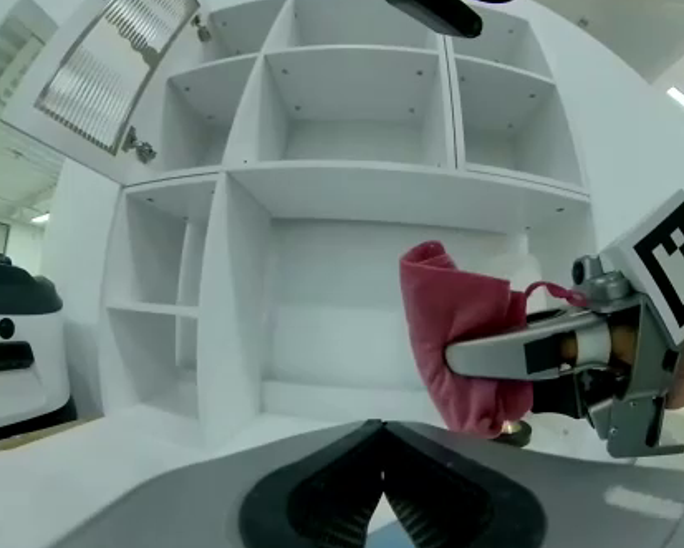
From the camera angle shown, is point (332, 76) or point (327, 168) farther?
point (332, 76)

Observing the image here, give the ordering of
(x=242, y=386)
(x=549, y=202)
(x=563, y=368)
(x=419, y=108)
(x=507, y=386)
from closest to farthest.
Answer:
1. (x=563, y=368)
2. (x=507, y=386)
3. (x=549, y=202)
4. (x=242, y=386)
5. (x=419, y=108)

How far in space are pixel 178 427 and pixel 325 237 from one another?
54.8 cm

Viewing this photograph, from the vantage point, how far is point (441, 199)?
456mm

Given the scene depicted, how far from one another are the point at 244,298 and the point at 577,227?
69.5 cm

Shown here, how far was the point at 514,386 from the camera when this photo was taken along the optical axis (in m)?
0.125

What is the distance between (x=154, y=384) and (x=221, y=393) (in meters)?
0.292

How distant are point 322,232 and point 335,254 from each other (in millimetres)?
67

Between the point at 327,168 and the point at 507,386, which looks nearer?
the point at 507,386

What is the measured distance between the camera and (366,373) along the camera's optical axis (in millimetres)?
588

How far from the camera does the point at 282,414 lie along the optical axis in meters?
0.561

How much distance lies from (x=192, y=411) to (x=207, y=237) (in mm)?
406

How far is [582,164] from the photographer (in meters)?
0.342

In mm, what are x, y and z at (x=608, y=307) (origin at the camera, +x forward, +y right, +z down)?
(90, 143, 14)

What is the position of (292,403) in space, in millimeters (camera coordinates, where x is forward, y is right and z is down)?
(568, -130, 315)

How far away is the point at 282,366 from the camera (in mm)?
618

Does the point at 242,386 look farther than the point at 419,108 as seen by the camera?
No

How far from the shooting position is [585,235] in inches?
13.50

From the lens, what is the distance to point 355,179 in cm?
42.8

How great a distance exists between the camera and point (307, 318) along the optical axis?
0.625m

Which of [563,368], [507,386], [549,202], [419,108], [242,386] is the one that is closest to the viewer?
[563,368]

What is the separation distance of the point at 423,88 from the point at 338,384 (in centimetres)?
75.8

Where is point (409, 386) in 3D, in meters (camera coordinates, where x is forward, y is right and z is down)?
(0.569, 0.166, 0.282)
